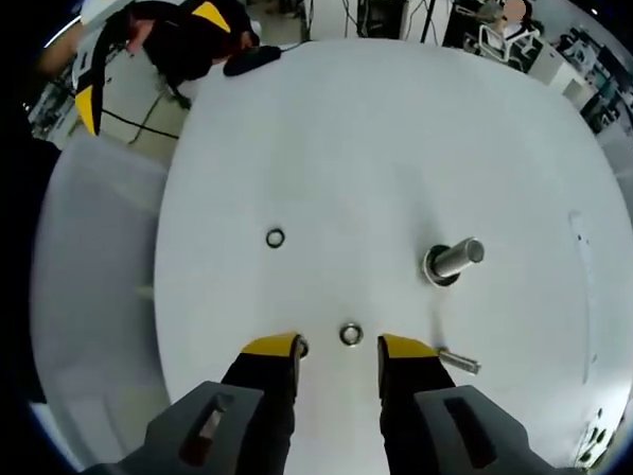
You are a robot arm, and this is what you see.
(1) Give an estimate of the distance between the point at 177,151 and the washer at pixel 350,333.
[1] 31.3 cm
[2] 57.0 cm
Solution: [1] 31.3 cm
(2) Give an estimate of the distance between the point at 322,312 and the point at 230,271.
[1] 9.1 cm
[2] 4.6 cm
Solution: [1] 9.1 cm
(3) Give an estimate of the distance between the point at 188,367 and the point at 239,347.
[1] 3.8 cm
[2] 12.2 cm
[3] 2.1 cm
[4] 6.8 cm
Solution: [4] 6.8 cm
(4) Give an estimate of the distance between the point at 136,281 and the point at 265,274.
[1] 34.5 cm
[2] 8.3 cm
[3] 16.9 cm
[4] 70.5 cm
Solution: [3] 16.9 cm
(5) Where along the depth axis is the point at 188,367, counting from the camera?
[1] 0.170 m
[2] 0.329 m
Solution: [1] 0.170 m
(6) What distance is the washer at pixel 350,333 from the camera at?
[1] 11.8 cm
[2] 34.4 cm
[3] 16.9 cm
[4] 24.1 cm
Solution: [3] 16.9 cm
